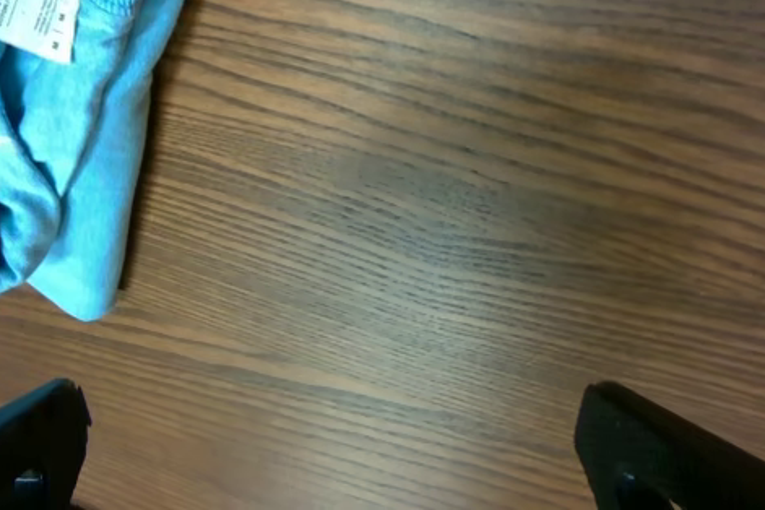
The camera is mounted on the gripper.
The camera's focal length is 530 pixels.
Where is the white neck label left-right relative to the gripper fingers, and how far in m? Just the number. Use signs: + is right.
-0.095
How far past the fingertips, in the pointing direction, is the white neck label in m? Just the number.
0.105
The white neck label relative to the end effector axis, up/down, as seen from the wrist camera in m? Just the number. Positive means down.
-0.063
